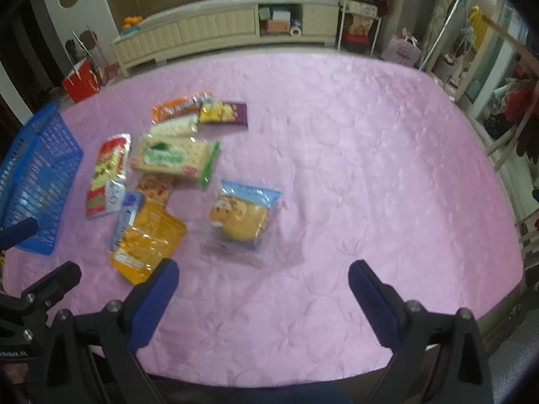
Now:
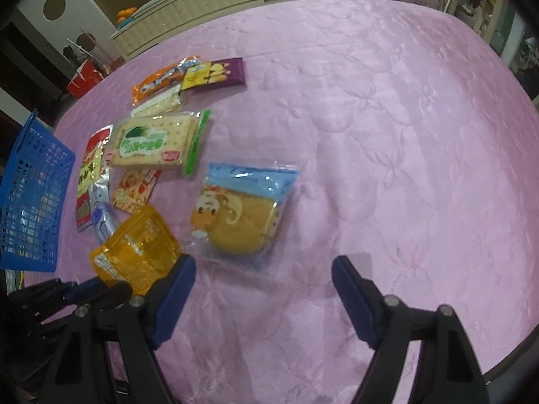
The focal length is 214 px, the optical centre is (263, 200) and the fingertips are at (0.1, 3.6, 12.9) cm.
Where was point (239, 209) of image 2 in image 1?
[244, 210]
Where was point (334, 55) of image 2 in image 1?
[314, 111]
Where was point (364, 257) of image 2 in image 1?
[321, 247]
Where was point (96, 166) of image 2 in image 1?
[113, 166]
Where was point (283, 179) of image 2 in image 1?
[272, 195]
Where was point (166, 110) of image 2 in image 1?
[185, 134]
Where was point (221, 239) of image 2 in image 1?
[231, 229]
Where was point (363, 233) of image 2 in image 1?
[321, 233]
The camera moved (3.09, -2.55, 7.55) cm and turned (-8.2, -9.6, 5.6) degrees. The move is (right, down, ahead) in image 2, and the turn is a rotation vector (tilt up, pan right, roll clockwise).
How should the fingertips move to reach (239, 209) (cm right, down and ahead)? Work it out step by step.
Same point in image 1: (244, 210)
Lens distortion: small
Without the rotation = (244, 210) rotated by (8.2, 9.6, -5.6) degrees = (280, 179)
Parallax in x = 280 - 239 = 41 px
Pixels from centre = 280 - 263 = 17 px
Depth = (focal length · move right - pixels from centre · move ahead) / parallax = (214 · 3.09 - 17 · 7.55) / 41 = (661.26 - 128.35) / 41 = 532.91 / 41 = 13.0 cm
Right of the camera = (x - centre x) · depth / focal length = (239 - 263) · 13.0 / 214 = -1.5 cm
Down from the camera = (y - centre y) · depth / focal length = (209 - 200) · 13.0 / 214 = 0.5 cm
From the fingertips = (right, down, depth) - fingertips = (-1.5, 0.5, 13.0) - (0.1, 3.6, 12.9) = (-1.6, -3.1, 0.1) cm
Between the fingers? no
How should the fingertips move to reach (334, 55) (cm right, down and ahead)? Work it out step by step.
Same point in image 1: (314, 111)
Lens distortion: too large to triangulate
Estimated depth ≈ 18.8 cm
Right of the camera ≈ 7.9 cm
Down from the camera ≈ -16.0 cm
From the fingertips = (right, down, depth) - fingertips = (7.9, -16.0, 18.8) - (0.1, 3.6, 12.9) = (7.8, -19.6, 5.9) cm
Between the fingers? no
